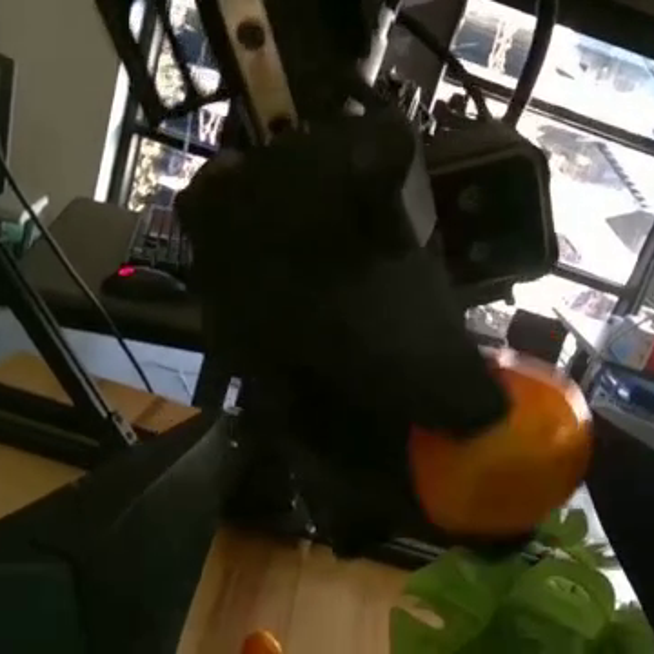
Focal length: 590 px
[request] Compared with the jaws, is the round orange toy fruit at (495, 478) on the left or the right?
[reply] To grasp the round orange toy fruit at (495, 478), the jaws have to slide right.
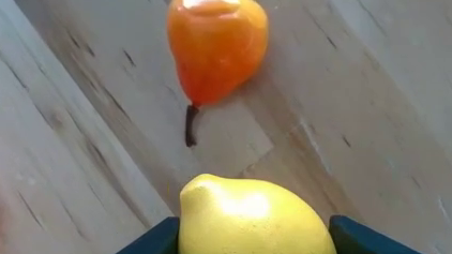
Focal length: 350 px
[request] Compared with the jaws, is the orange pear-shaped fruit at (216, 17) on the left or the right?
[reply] To grasp the orange pear-shaped fruit at (216, 17), the jaws have to slide left.
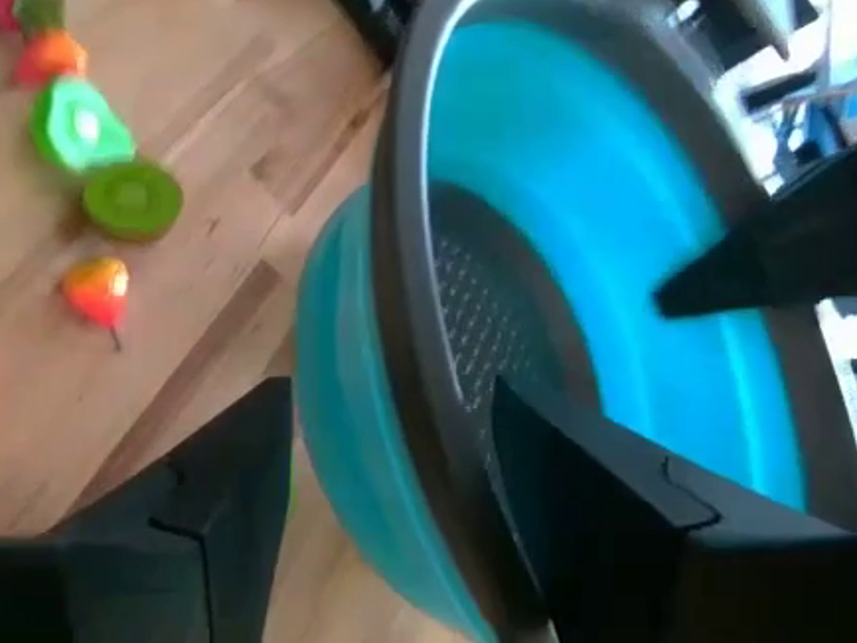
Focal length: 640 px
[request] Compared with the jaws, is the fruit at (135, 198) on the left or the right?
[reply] To grasp the fruit at (135, 198), the jaws have to slide left.
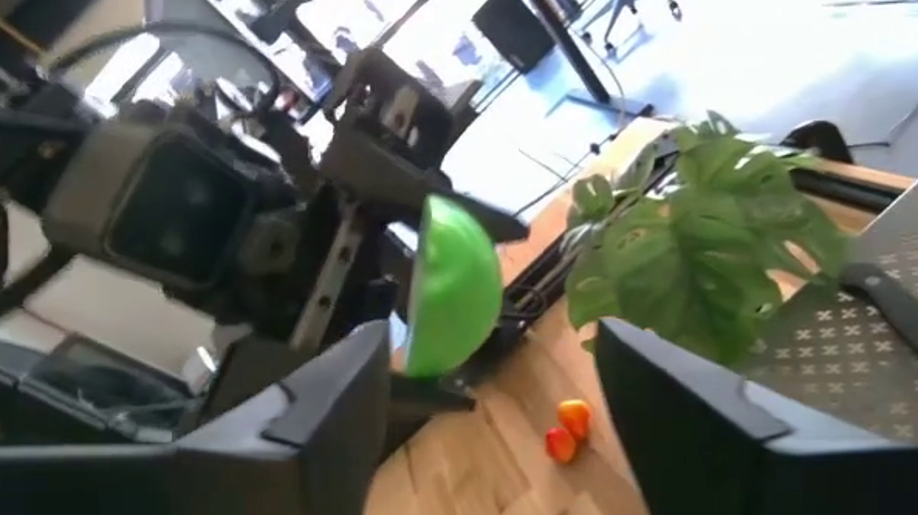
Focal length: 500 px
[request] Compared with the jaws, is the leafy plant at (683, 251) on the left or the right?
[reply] To grasp the leafy plant at (683, 251), the jaws have to slide right.
